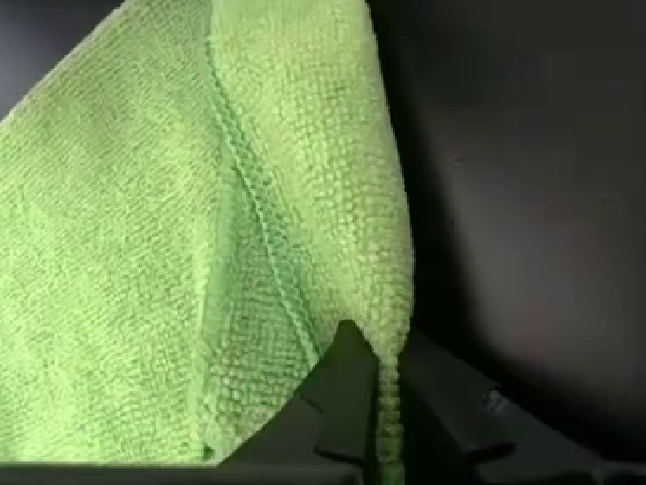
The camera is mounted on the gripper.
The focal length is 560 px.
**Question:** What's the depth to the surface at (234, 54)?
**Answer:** Around 11.9 cm

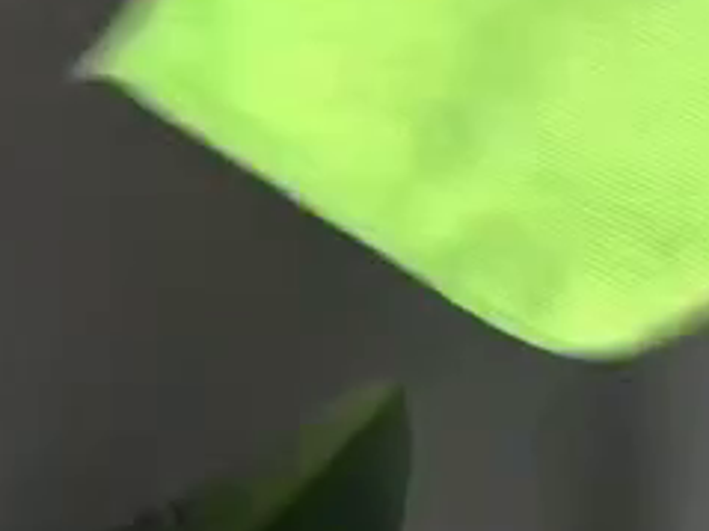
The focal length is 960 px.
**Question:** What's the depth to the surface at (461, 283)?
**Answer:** Around 27.6 cm

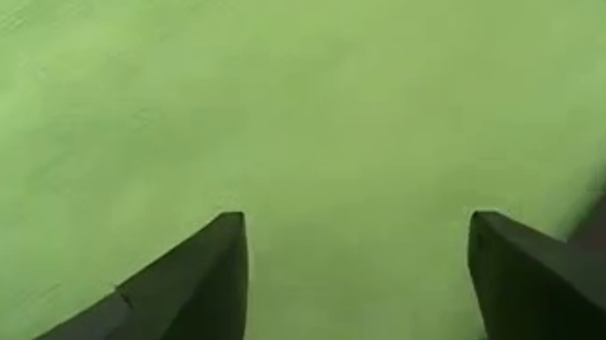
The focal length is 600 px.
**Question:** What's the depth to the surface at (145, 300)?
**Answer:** Around 7.3 cm

